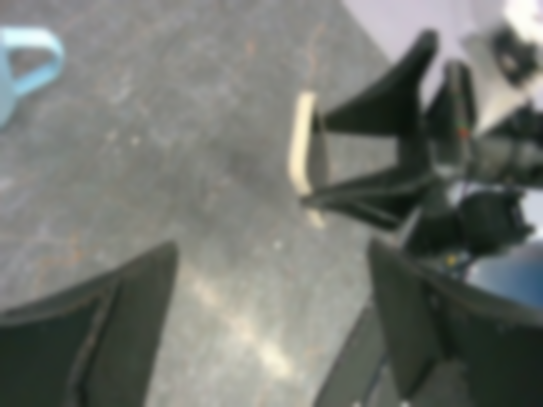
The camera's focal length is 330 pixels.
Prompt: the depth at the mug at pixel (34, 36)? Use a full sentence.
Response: Along the camera's viewing axis, the mug at pixel (34, 36) is 9.8 inches out.

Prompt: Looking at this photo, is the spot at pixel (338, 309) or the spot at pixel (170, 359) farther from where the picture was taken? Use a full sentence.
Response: Of the spot at pixel (338, 309) and the spot at pixel (170, 359), the one farther from the camera is the spot at pixel (338, 309).

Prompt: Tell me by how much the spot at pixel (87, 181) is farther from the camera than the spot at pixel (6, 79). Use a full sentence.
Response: The front-to-back separation from the spot at pixel (6, 79) back to the spot at pixel (87, 181) is 3.0 inches.

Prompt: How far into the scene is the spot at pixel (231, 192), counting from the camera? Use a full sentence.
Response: Measured from the camera, the spot at pixel (231, 192) is 15.9 inches away.

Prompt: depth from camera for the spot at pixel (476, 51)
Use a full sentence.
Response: The range from the camera to the spot at pixel (476, 51) is 6.4 inches.

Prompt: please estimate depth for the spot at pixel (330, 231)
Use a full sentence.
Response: The picture puts the spot at pixel (330, 231) at a depth of 18.1 inches.

